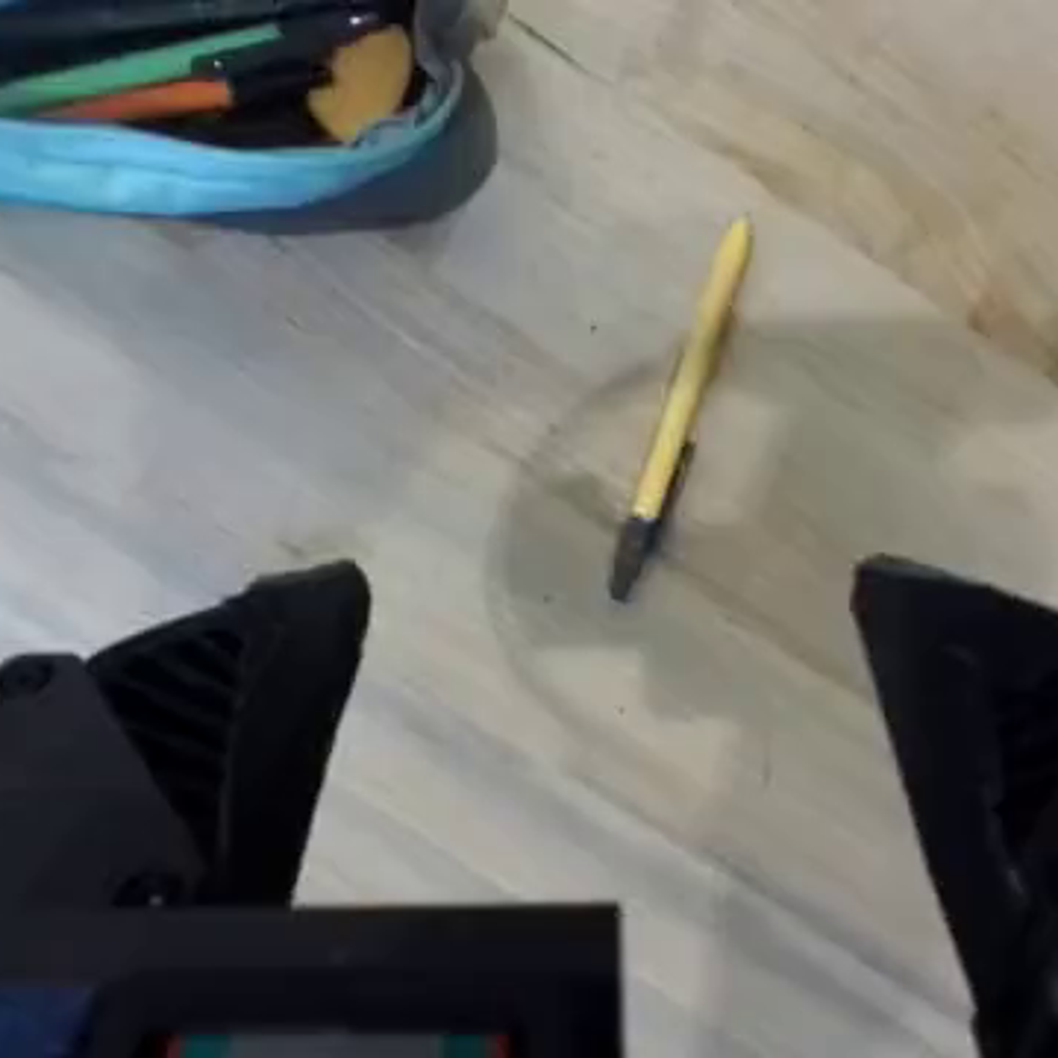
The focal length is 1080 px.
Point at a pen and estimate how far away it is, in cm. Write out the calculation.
Position in the image: (677, 412)
Edges: (620, 601), (746, 219)
Size in pixels = sqrt((746 - 620)^2 + (601 - 219)^2) = 402 px
Actual size ≈ 14.8 cm
Distance = focal length * actual size / size in pixels = 1080 * 14.8 / 402 = 39.8 cm
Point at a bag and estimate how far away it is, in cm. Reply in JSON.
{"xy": [145, 145], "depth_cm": 31.5}
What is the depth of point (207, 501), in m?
0.418
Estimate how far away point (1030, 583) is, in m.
0.402
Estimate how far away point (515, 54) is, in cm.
38.6
